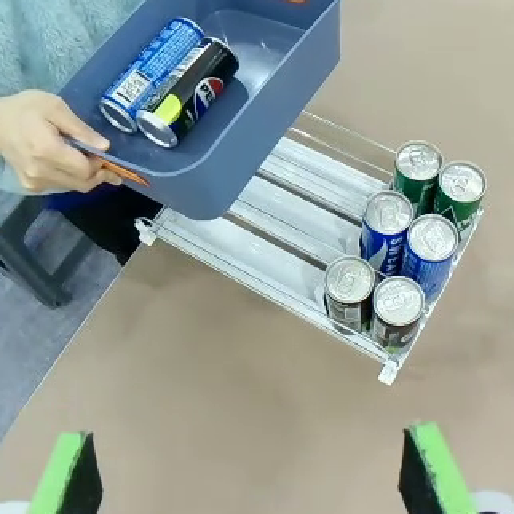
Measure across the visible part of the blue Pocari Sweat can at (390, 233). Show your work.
Physical size ~ 4.6 cm
Endpoints: (363, 227), (406, 237)
Apparent size = sqrt((406 - 363)**2 + (237 - 227)**2) = 44 px
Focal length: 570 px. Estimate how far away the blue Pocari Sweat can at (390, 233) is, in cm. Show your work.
Depth = focal length * physical size / apparent size = 570 * 4.6 / 44 = 59.6 cm
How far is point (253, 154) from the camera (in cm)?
51.7
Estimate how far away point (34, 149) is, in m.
0.470
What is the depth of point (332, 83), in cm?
82.7
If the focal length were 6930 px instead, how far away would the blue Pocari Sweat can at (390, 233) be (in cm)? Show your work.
Depth = focal length * physical size / apparent size = 6930 * 4.6 / 44 = 724.5 cm
